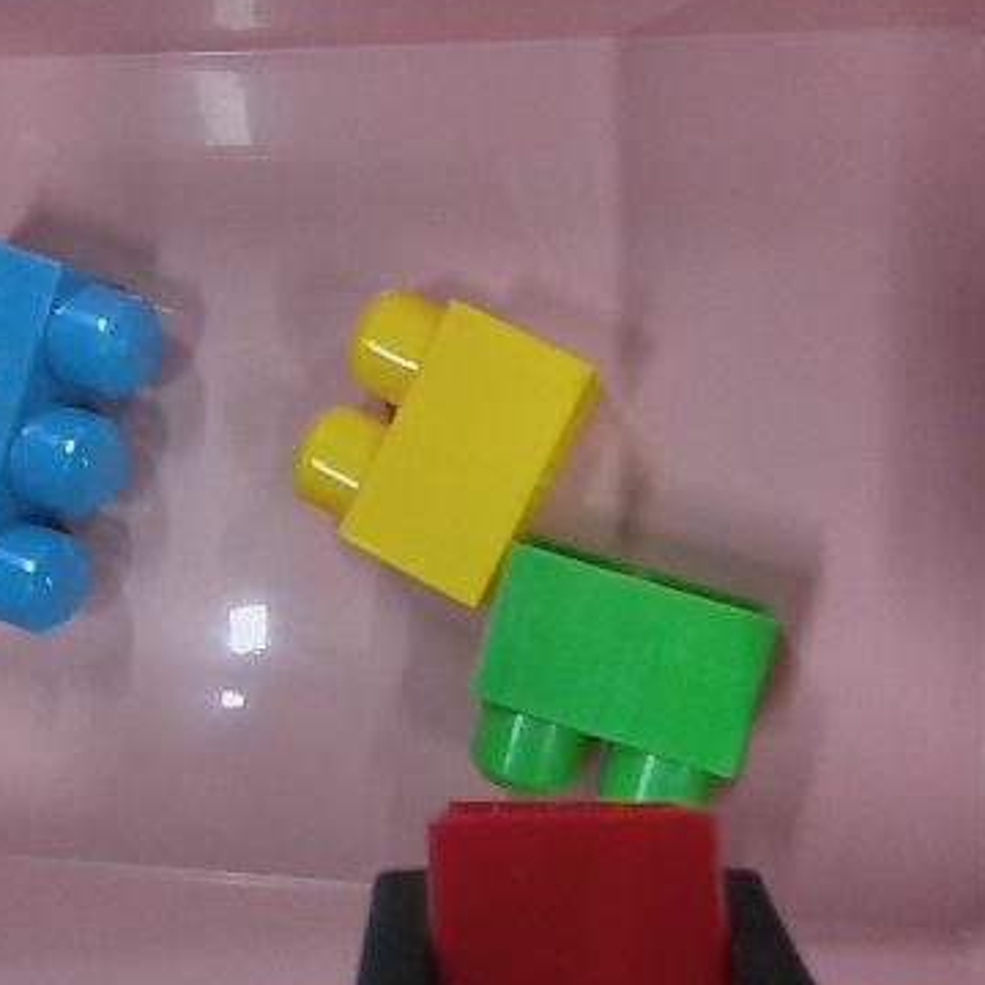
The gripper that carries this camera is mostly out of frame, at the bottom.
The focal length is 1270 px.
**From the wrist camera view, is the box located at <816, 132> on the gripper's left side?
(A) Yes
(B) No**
B

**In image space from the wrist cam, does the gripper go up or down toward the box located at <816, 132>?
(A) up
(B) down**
A

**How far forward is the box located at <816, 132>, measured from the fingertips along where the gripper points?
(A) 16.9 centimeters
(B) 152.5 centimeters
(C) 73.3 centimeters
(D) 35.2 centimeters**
A

